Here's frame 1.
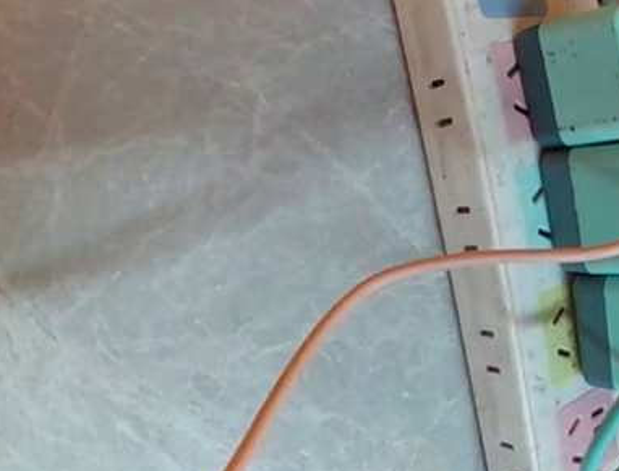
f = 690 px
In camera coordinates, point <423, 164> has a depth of 0.231 m.
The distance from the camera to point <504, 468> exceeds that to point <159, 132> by 0.038 m.
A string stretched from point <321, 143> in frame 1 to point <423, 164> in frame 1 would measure 0.040 m.
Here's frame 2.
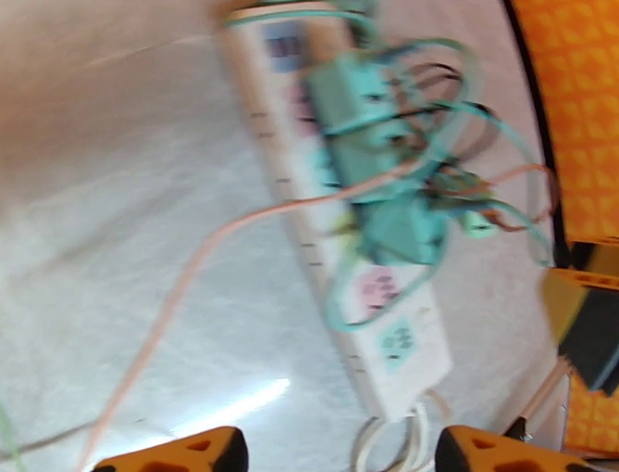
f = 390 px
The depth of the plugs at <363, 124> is 0.195 m.
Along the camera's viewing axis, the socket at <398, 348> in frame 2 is 0.261 m out.
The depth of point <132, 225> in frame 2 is 0.197 m.
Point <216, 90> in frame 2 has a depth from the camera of 0.222 m.
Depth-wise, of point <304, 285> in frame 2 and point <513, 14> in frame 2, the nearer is point <304, 285> in frame 2.
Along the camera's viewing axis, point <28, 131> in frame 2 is 0.161 m out.
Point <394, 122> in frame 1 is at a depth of 0.225 m.
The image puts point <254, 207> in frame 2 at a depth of 0.238 m.
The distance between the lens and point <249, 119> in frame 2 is 0.232 m.
